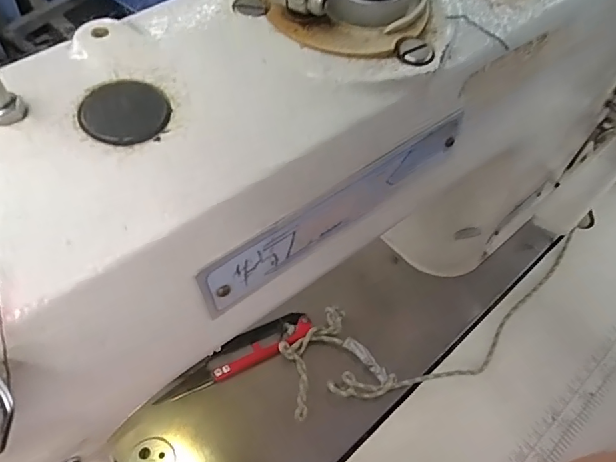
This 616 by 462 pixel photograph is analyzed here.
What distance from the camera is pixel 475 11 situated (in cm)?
16.2

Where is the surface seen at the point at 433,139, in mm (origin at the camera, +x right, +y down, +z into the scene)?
(42, -31, 166)

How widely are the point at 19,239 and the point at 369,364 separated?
242mm

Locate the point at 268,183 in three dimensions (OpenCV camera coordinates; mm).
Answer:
(-10, -12, 129)

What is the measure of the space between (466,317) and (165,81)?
35.7cm

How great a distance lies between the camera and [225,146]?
0.127 m

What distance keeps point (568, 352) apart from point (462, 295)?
107mm

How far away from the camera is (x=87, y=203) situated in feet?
0.373

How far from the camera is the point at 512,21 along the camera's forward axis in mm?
165

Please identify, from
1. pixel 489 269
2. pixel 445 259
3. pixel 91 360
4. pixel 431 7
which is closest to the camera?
pixel 91 360

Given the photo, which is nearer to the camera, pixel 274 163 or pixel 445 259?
pixel 274 163

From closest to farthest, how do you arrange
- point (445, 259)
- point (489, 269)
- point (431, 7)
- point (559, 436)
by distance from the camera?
point (431, 7), point (559, 436), point (445, 259), point (489, 269)

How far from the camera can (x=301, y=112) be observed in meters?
0.134

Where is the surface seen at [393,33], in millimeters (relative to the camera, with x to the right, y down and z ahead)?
(25, -58, 148)

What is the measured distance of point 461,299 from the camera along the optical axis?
0.422 metres

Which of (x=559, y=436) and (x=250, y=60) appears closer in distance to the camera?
(x=250, y=60)

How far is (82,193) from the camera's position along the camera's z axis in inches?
4.50

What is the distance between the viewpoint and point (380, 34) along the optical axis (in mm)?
147

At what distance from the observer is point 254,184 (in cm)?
12.6

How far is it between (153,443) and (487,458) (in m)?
0.199

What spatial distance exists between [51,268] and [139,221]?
0.020 metres

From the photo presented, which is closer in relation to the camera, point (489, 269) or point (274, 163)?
point (274, 163)

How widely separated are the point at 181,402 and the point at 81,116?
0.726 feet
